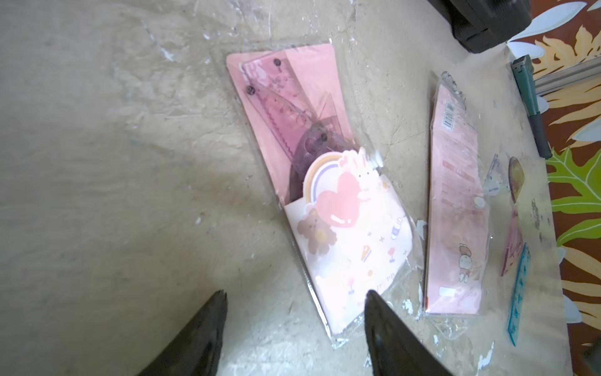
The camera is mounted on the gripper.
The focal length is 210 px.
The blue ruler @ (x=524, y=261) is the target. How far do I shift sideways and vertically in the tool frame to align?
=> Right by 36.9 cm; down by 17.0 cm.
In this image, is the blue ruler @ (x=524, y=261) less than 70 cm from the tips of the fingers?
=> Yes.
